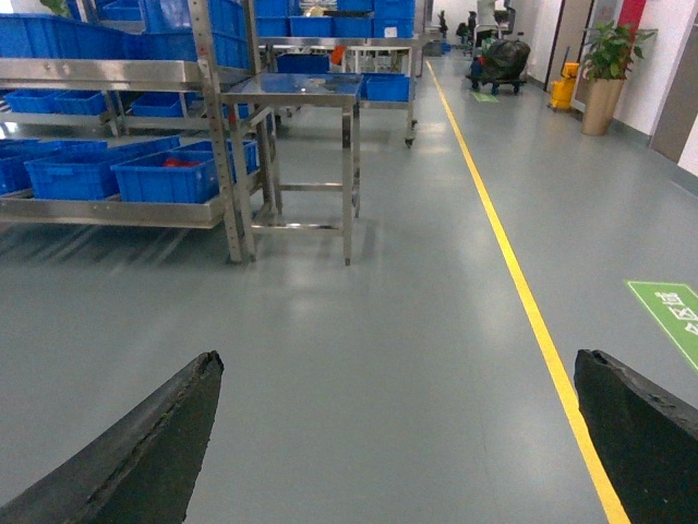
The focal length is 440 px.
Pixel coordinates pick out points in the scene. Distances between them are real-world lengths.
measured distance the spot at pixel (653,392) to the spot at pixel (44,35) - 2.11 meters.
the spot at pixel (21,171) distance from the spot at pixel (109,212) - 0.57 meters.
the spot at pixel (209,377) camera range - 0.09 meters.
lens-to-spot at pixel (347,83) distance - 1.99 meters.
which nearer the spot at pixel (44,35) vs the spot at pixel (242,63) - The spot at pixel (44,35).
